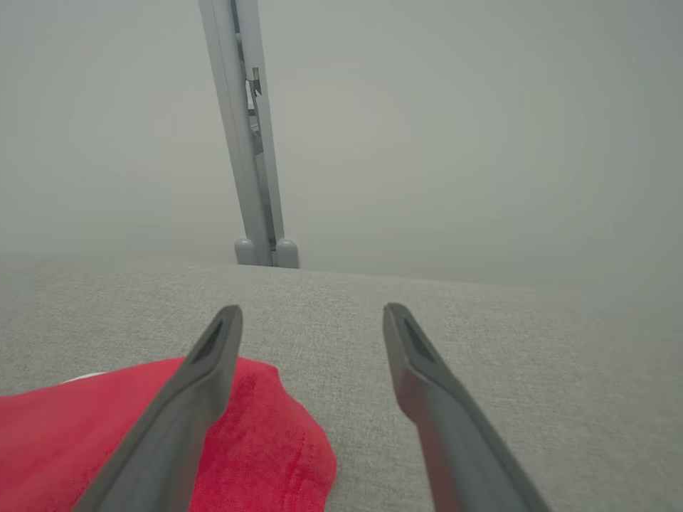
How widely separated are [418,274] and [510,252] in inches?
5.48

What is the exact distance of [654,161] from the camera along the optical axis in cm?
45.6

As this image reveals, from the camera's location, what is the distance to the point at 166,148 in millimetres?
553

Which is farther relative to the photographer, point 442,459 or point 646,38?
point 646,38

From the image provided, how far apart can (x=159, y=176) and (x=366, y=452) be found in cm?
57.4

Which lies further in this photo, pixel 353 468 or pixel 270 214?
pixel 270 214

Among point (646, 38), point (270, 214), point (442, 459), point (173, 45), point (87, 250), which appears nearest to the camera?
point (442, 459)

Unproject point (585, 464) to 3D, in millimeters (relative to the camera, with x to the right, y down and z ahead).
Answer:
(115, 99, 166)

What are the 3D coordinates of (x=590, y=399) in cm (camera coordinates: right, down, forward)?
(13.8, 8.0, 19.9)

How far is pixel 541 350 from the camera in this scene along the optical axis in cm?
23.2

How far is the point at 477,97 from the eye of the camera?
457 mm

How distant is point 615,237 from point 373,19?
429 mm

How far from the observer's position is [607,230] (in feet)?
1.671

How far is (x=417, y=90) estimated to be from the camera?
18.34 inches

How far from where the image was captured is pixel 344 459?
0.162 metres

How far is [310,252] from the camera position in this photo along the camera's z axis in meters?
0.630

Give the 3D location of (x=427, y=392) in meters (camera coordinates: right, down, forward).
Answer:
(0.019, 0.030, 0.077)

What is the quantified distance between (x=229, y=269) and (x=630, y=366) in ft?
1.003

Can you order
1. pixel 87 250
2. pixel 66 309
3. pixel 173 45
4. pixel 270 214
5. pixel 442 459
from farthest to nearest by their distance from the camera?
pixel 87 250, pixel 270 214, pixel 173 45, pixel 66 309, pixel 442 459

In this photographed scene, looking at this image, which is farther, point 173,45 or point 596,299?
point 173,45

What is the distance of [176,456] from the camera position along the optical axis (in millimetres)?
59

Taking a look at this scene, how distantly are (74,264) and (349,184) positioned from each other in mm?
374

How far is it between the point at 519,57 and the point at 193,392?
0.497m
